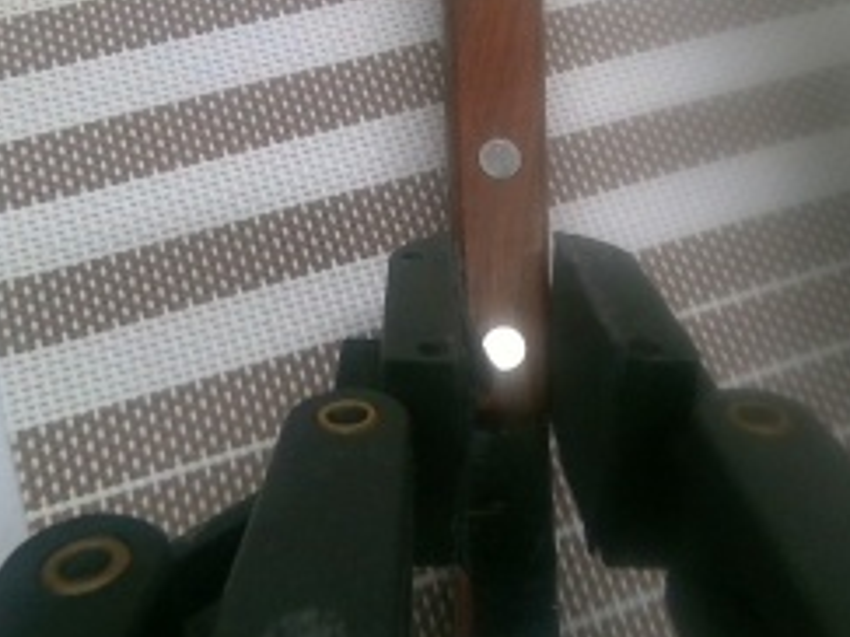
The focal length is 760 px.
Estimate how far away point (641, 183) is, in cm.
12.9
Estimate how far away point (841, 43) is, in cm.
13.9
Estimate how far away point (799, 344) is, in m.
0.124
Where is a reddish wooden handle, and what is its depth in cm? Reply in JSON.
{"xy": [505, 54], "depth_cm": 10.3}
